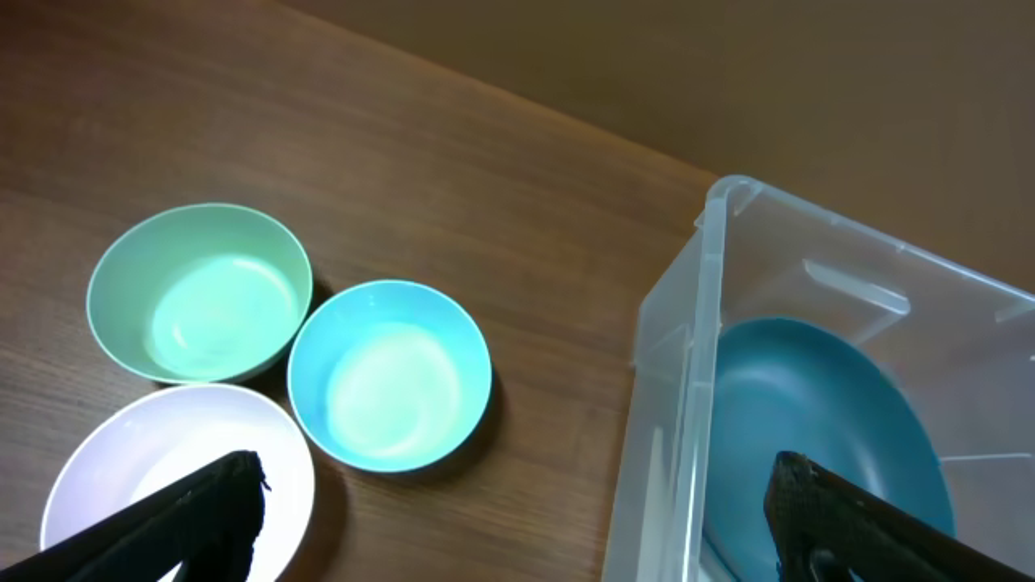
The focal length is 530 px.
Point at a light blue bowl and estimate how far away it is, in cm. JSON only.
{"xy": [392, 375], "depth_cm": 36.1}
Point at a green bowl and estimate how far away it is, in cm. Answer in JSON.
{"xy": [199, 291], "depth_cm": 35.5}
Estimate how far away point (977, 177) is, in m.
0.461
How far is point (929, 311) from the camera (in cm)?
38.2
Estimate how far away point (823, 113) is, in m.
0.451
